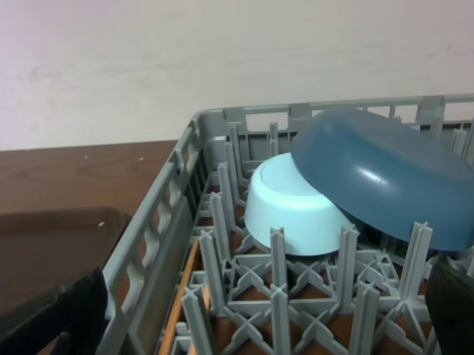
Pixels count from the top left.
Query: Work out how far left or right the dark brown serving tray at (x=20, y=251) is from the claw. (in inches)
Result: left: 11.1 inches
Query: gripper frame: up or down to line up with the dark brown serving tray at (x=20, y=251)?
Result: down
